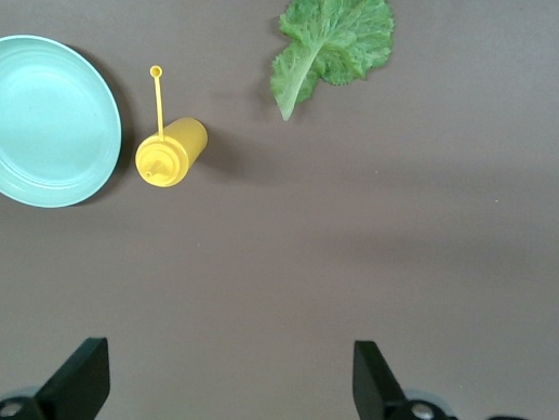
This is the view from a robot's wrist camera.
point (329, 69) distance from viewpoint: 18.6 in
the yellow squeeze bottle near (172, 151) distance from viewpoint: 14.1 in
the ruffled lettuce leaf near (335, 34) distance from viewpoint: 17.5 in
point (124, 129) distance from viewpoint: 19.5 in
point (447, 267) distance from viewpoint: 21.9 in
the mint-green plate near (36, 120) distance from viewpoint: 19.2 in
